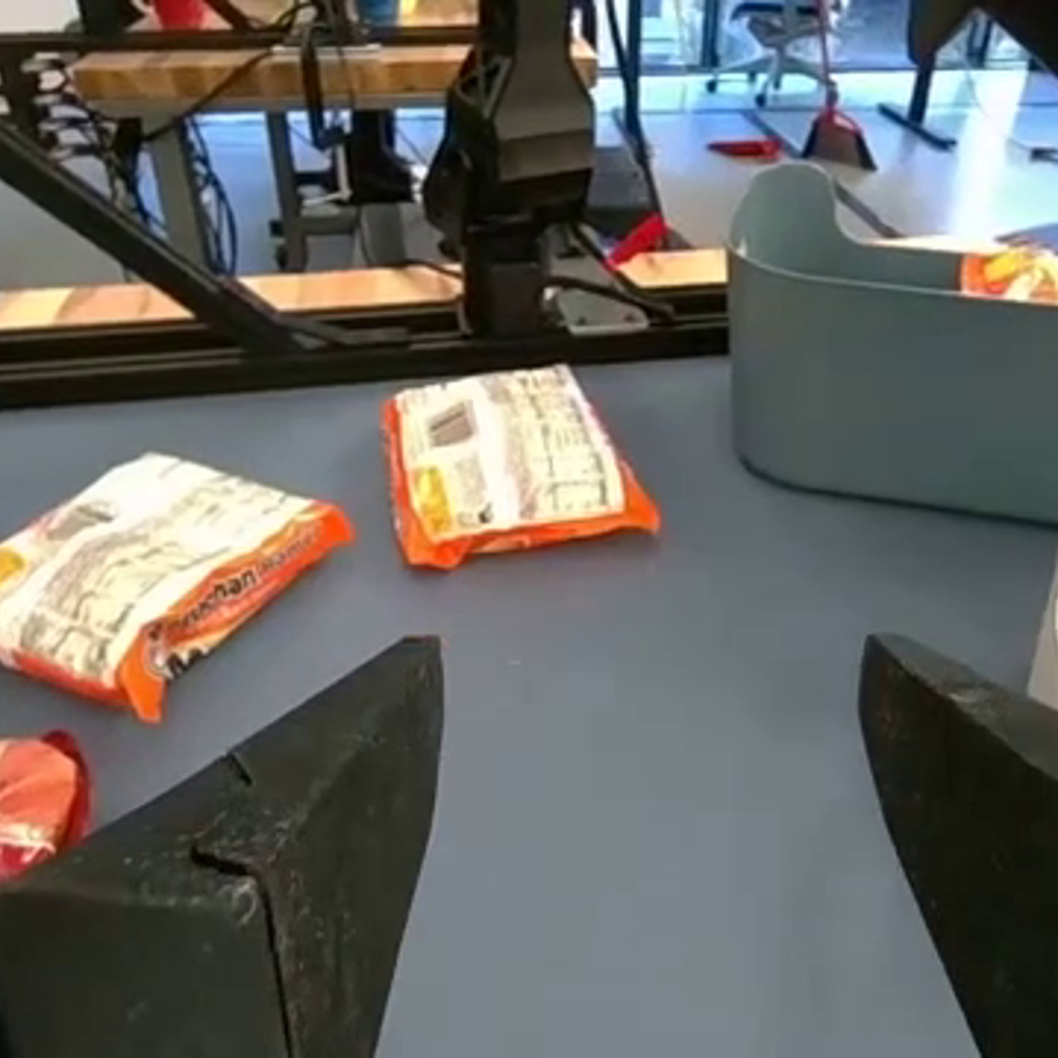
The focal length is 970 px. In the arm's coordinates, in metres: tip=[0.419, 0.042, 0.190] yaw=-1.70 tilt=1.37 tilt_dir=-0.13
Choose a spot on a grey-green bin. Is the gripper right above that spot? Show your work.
Grey-green bin: pixel (915, 371)
Where the gripper would land: below the image
Offset right in the image ≈ 0.128 m
Offset up in the image ≈ 0.299 m
Image right, in the arm's axes = (cos(yaw), sin(yaw)) = (cos(-1.70), sin(-1.70)) = (-0.129, -0.992)
Image up, in the arm's axes = (-sin(yaw), cos(yaw)) = (0.992, -0.129)
Move = offset right × image right + offset up × image up = 0.128 × (-0.129, -0.992) + 0.299 × (0.992, -0.129) = (0.280, -0.166) m
New position = tip + move = (0.419, 0.042) + (0.280, -0.166) = (0.699, -0.124) m
Distance to move = √(0.280² + (-0.166)²) = 0.326 m
Lined up (within 0.02 m)? 0.326 ≥ 0.02, so no
